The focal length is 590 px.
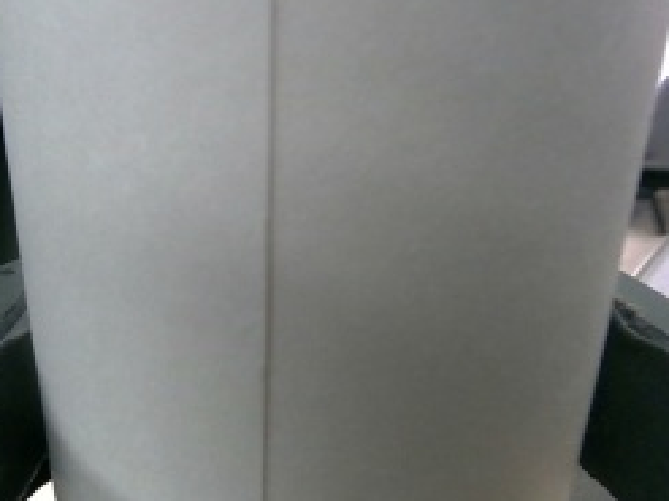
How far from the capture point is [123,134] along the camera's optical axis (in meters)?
0.046

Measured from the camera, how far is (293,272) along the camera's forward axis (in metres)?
0.048

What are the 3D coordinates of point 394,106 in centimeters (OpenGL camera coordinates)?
(0.4, 1.1, -4.5)

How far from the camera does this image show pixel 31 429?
0.072m

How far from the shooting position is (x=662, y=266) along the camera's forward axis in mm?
2747

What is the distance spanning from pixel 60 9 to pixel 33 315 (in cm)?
3.3

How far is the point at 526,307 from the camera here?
2.17 inches

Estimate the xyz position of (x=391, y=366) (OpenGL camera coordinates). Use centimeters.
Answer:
(0.5, -1.0, -5.2)

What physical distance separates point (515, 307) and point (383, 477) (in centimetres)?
2.0

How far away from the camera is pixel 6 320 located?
0.227ft

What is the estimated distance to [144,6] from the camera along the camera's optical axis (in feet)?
0.139

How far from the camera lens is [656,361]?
0.074 metres

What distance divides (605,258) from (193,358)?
0.041 metres

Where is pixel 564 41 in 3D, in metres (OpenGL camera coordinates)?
(0.017, 0.016, -0.048)

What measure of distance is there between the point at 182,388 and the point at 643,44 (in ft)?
0.163

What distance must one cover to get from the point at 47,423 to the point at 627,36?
0.071 metres

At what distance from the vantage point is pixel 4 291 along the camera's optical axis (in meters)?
0.075

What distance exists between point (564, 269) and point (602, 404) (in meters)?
0.035
